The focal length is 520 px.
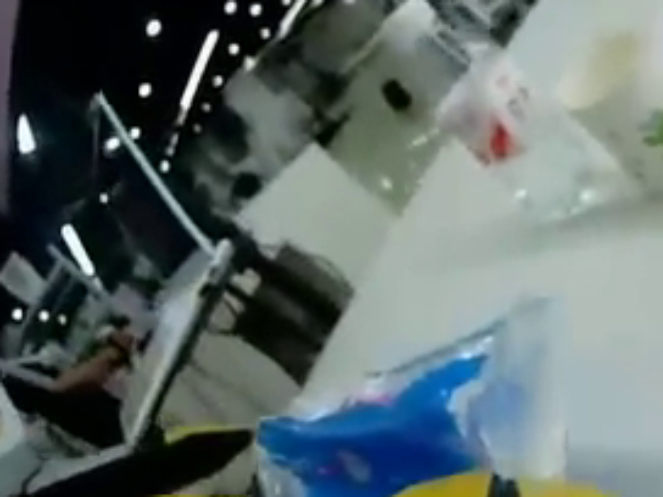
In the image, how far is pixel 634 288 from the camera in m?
0.23

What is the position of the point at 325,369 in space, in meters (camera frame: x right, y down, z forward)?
(-0.010, 0.120, 0.516)

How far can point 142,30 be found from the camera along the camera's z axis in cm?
424.7

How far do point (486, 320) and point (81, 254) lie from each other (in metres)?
4.45

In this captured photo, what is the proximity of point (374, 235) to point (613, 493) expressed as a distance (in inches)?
75.47

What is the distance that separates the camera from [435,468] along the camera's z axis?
0.461ft

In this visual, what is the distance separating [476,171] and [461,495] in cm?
45.4

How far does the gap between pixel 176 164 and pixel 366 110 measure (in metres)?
2.07

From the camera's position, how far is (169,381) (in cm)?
55.6

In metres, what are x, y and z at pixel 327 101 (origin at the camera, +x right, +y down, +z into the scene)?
(-0.086, -1.462, 5.079)

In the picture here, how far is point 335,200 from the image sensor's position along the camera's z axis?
6.786ft

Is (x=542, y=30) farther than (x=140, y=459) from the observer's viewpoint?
Yes

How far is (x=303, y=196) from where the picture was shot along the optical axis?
2064mm

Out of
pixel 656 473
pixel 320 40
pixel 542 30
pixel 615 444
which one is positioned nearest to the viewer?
pixel 656 473

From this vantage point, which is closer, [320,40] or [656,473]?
[656,473]

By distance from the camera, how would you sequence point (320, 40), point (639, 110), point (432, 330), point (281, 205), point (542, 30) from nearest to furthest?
point (639, 110) < point (432, 330) < point (542, 30) < point (281, 205) < point (320, 40)

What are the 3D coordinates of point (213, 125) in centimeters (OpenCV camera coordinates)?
(-128.2, -123.8, 521.0)

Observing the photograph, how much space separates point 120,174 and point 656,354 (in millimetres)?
666

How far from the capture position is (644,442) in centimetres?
17.2

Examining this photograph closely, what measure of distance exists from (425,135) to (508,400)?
3999 mm

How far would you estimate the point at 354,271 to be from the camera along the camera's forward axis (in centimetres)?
203.0

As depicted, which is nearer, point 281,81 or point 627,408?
point 627,408

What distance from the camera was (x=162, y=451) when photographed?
0.763 ft
